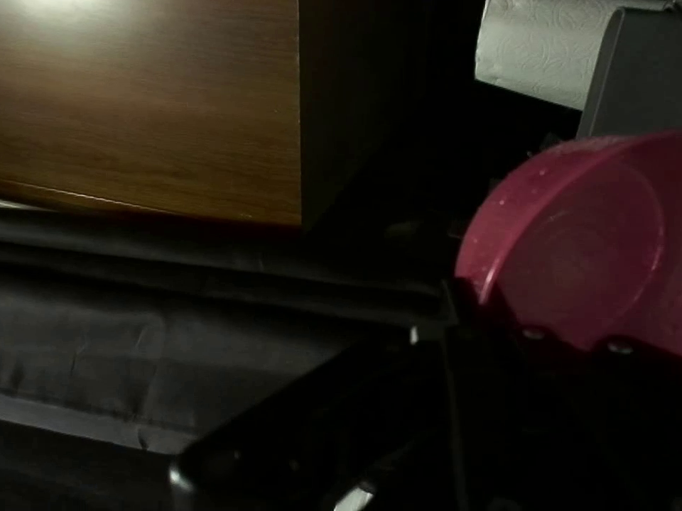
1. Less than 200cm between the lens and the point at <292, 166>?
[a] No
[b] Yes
[b]
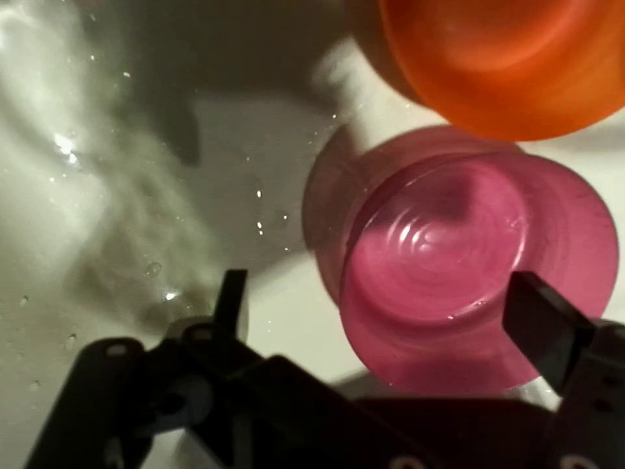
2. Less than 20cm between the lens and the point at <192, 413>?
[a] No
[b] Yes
[b]
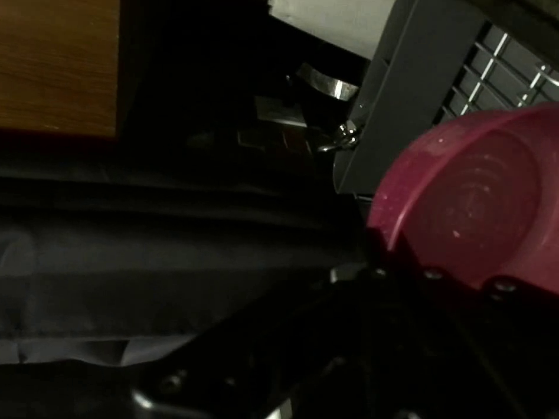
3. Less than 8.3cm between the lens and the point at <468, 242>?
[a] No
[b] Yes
[a]
